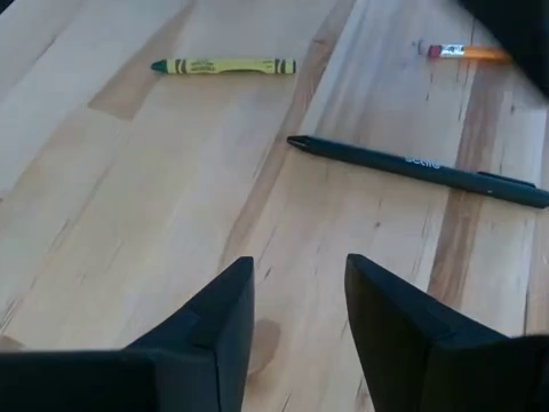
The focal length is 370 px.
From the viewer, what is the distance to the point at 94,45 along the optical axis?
24.3cm

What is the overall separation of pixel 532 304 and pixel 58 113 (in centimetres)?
27.4

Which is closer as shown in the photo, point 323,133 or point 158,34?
point 323,133

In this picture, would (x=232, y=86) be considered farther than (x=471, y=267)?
Yes

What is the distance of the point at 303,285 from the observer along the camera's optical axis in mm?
177

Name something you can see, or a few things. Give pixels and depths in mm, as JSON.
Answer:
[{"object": "yellow-green crayon", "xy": [222, 66], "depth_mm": 227}, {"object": "orange pencil", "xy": [468, 52], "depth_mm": 241}, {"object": "pen", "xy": [421, 171], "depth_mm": 198}]

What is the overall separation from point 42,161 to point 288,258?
0.488 feet

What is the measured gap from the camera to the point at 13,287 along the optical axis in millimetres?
174

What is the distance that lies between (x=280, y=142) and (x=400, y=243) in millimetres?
84

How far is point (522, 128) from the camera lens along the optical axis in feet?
0.716

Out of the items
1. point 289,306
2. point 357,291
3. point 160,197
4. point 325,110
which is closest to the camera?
point 357,291

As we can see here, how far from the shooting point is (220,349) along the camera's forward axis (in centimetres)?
6.0

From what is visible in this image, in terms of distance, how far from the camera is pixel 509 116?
0.729ft

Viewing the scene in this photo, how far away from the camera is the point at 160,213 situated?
0.629 ft

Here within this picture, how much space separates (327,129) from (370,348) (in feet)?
0.502

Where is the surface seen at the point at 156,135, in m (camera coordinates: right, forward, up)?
(-0.069, 0.212, 0.041)

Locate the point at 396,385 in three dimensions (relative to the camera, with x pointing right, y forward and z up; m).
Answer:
(0.023, 0.072, -0.035)

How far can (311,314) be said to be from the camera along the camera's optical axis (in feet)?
0.564
